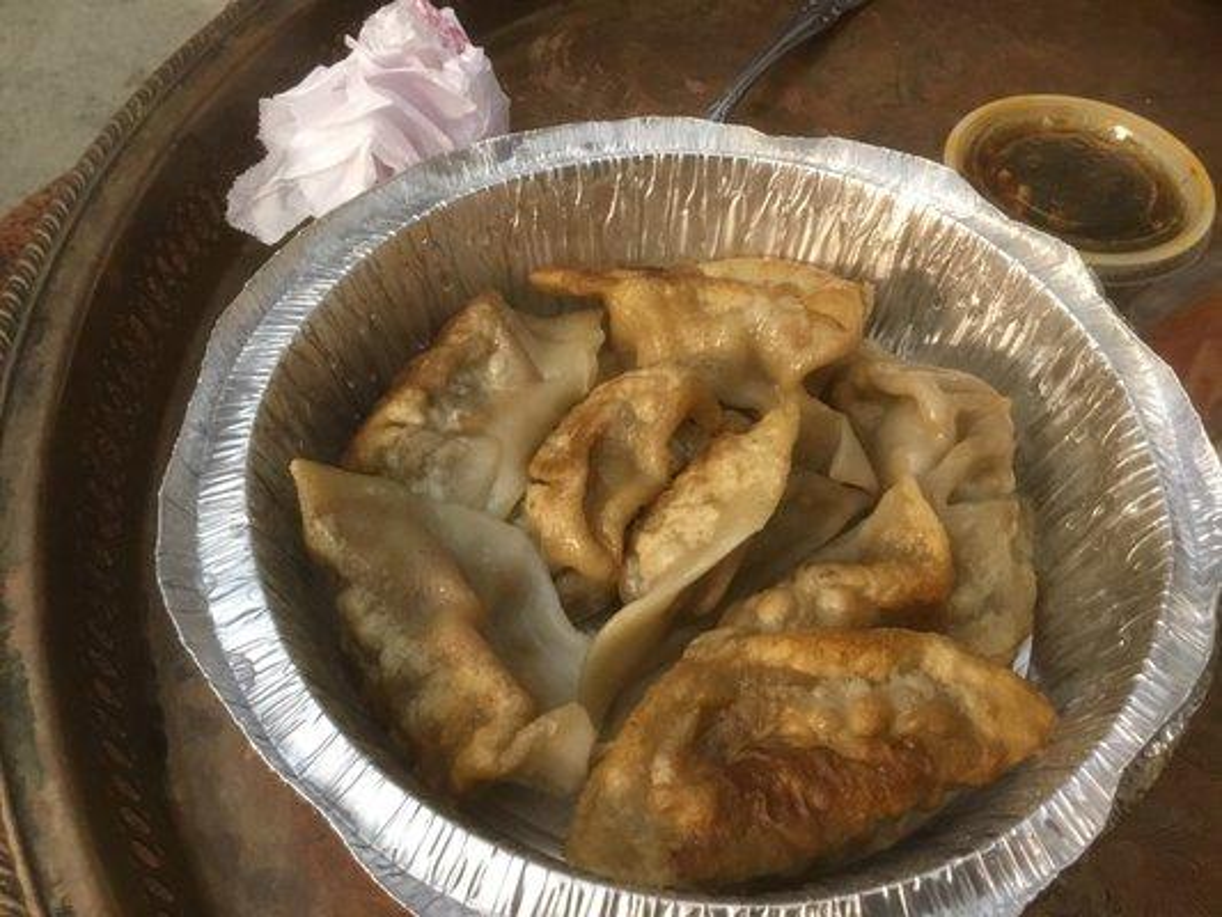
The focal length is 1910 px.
Input: Would the stack of dumpling seen at <691, 569> go between two walls 0.32 metres apart?
Output: Yes.
Input: Would the pale steamed dumpling seen at <452, 631> go between two walls 0.061 metres apart?
Output: Yes.
Input: Would the fried dumpling seen at <796, 753> go between two walls 0.02 metres apart?
Output: No.
Input: How long is the pale steamed dumpling seen at <452, 631>, as best you can tell? Roughly is fine.
Output: About 0.08 metres.
Input: Is the dipping sauce seen at <1078, 186> nearer to the camera than the pale steamed dumpling seen at <452, 631>, or the other way round?
Output: The pale steamed dumpling.
Input: For this image, determine the depth of the fried dumpling seen at <796, 753>. Roughly is fine.
Output: About 0.35 metres.
Input: Length of the fried dumpling seen at <796, 753>? Roughly is fine.
Output: About 0.09 metres.
Input: What size is the dipping sauce seen at <1078, 186> along its longest edge? Roughly is fine.
Output: About 0.06 metres.
